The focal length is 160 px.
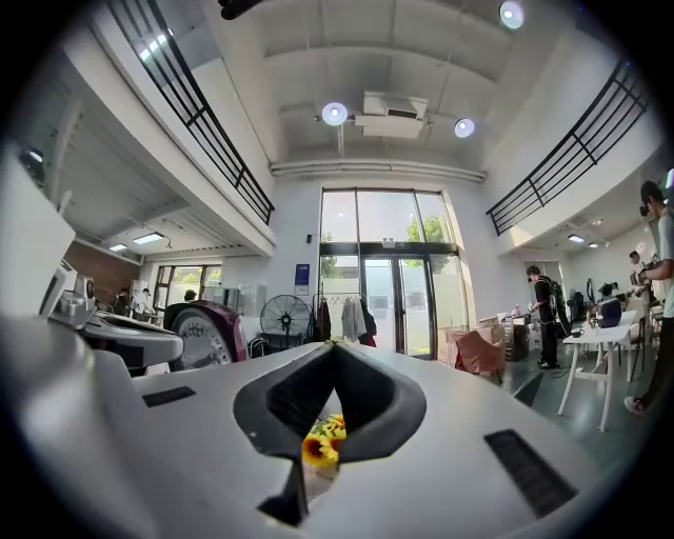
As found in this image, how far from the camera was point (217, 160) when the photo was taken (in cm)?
183.0

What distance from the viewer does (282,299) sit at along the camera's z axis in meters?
2.542

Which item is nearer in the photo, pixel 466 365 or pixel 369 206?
pixel 466 365

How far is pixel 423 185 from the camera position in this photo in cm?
382.4

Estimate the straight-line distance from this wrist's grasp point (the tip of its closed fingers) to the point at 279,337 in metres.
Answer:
2.932

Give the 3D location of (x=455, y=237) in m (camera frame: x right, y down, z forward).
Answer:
(3.019, -0.746, 3.491)

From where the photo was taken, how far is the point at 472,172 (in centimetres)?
332.5

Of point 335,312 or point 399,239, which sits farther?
point 399,239

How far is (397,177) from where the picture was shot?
3.771m

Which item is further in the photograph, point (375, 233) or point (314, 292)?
point (375, 233)

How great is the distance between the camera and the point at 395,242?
3590 millimetres

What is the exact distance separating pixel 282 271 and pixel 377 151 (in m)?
4.100

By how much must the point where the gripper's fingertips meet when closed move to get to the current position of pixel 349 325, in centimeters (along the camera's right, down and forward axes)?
(22.3, 100.0, 262.5)

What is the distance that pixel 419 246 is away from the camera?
3.538 meters

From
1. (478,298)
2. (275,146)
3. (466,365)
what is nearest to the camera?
(466,365)

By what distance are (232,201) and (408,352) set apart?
4145 millimetres

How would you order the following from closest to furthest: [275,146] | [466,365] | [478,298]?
[466,365] → [478,298] → [275,146]

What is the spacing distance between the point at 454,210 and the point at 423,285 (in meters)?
2.214

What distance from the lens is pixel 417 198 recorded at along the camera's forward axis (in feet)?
13.010

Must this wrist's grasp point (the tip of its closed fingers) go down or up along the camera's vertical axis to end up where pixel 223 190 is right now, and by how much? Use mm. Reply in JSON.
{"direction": "up", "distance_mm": 1051}

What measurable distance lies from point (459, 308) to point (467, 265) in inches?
40.10

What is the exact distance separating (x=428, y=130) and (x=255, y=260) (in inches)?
222.55

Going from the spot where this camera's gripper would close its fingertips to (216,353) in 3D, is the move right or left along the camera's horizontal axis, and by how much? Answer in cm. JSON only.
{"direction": "left", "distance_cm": 22.1}

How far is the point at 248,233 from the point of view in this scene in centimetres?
247.4

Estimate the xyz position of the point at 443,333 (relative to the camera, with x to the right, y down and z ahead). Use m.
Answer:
(2.146, 1.338, 2.721)

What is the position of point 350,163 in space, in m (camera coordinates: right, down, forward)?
(0.332, -2.579, 3.588)

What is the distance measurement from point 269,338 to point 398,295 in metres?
2.719
